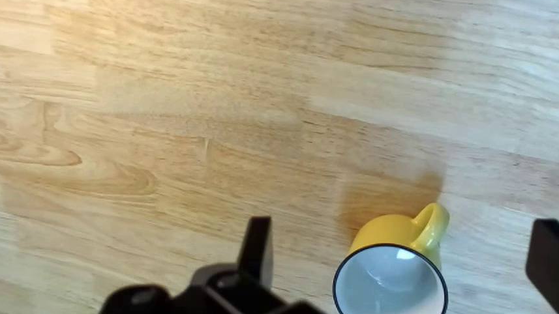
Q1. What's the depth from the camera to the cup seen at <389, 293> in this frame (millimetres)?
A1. 459 mm.

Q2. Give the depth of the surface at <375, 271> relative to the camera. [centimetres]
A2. Looks like 47.5 cm.

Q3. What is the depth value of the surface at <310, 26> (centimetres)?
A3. That's 44.2 cm.

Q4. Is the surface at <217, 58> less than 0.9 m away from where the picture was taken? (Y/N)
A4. Y.

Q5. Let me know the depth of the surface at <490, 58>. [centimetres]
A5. I'd estimate 40.3 cm.

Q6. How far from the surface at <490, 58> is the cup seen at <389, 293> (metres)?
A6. My estimate is 0.238 m.

